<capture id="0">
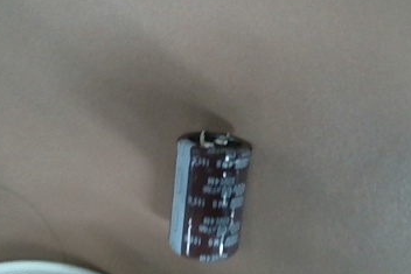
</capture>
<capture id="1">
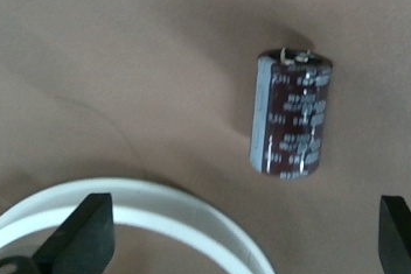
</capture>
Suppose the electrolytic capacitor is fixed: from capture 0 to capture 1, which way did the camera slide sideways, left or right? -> left
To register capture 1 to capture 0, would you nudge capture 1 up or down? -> down
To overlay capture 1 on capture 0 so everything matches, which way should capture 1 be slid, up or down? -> down
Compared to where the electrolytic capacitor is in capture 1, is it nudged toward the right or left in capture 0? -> left
